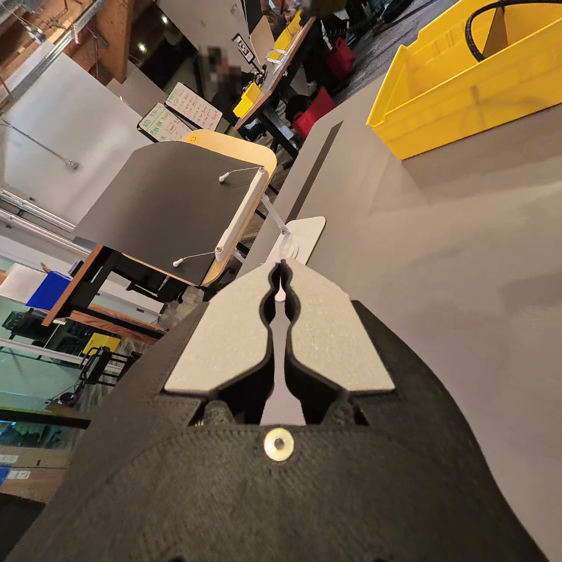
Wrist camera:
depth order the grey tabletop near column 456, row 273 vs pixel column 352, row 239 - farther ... pixel column 352, row 239
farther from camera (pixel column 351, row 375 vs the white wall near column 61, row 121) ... white wall near column 61, row 121
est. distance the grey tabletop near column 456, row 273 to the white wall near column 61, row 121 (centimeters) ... 523.0
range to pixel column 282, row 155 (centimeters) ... 328.7
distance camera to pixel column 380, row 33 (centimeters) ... 283.1
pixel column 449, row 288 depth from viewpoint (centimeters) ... 29.0
